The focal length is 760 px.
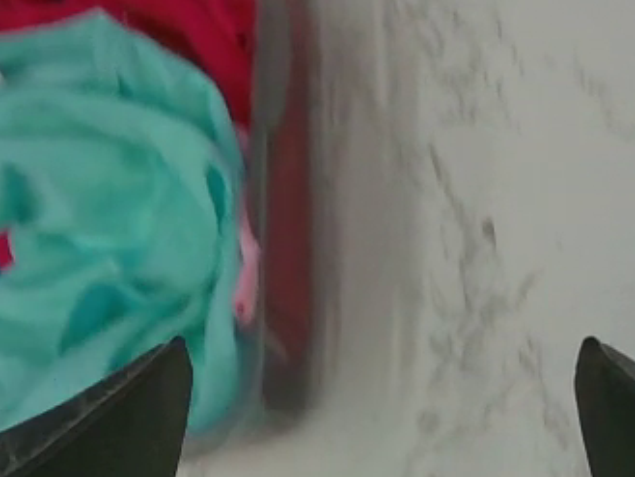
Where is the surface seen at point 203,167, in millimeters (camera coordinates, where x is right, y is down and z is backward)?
(-55, -35, -377)

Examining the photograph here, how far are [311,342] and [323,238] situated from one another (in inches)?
2.61

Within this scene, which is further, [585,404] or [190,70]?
[190,70]

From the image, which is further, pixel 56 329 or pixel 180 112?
pixel 56 329

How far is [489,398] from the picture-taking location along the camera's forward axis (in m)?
0.361

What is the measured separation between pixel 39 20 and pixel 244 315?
0.827 ft

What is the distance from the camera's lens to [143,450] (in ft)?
0.410

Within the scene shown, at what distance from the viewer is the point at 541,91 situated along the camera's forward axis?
0.416 m

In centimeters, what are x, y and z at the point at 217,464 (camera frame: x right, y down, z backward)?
(-5.7, 13.1, -44.0)

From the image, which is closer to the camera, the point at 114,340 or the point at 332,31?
the point at 114,340

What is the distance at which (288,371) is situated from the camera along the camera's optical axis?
1.425ft

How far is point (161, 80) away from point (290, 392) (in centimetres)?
18.6

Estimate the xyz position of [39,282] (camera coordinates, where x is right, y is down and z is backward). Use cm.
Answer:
(-16.6, 2.7, -47.0)

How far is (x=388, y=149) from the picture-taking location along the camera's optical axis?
1.517 feet

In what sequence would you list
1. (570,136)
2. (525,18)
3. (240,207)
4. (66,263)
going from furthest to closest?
1. (66,263)
2. (525,18)
3. (570,136)
4. (240,207)

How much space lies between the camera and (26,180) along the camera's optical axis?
455 millimetres

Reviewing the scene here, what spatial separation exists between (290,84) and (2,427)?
24.2 cm

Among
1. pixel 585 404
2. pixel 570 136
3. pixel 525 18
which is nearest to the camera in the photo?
pixel 585 404

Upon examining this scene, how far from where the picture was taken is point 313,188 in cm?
48.4

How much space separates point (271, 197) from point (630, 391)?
11.60 inches

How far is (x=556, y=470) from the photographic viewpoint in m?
0.329

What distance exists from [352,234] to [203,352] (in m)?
0.126

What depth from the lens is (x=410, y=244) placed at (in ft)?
1.396
